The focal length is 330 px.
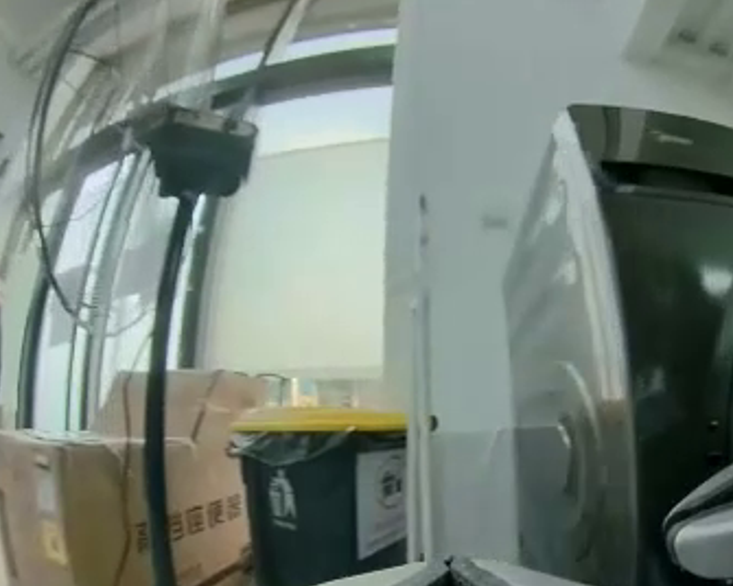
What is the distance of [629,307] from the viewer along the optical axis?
21.4cm

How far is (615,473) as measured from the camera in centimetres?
19.0

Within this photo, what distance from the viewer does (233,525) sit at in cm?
83.4

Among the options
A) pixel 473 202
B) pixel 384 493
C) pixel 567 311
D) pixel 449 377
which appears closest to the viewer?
pixel 567 311

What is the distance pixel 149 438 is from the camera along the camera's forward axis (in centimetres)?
47.8

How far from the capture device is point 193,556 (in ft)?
2.172

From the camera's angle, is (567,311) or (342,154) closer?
(567,311)

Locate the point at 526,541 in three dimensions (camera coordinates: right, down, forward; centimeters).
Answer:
(30.4, 47.7, 47.1)

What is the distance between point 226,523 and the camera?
0.815 meters

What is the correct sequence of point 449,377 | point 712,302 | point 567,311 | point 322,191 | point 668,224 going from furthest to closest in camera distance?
point 322,191 → point 449,377 → point 567,311 → point 668,224 → point 712,302

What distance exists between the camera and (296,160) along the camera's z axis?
6.209 feet

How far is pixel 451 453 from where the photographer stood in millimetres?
662

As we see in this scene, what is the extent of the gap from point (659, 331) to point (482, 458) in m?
0.560

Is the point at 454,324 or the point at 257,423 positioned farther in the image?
the point at 454,324

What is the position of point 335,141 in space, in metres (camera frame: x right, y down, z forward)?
(-0.182, -0.842, 1.889)

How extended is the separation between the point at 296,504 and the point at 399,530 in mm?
242

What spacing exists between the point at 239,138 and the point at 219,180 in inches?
3.50

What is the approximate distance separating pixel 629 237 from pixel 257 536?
87.5cm

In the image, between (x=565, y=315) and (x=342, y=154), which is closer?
(x=565, y=315)

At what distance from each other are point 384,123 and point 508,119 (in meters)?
0.765

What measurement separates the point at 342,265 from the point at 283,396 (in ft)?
2.095

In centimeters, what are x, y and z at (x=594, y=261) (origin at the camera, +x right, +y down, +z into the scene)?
(19.9, -3.9, 26.1)

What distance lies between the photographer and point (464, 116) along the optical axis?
133.6 cm
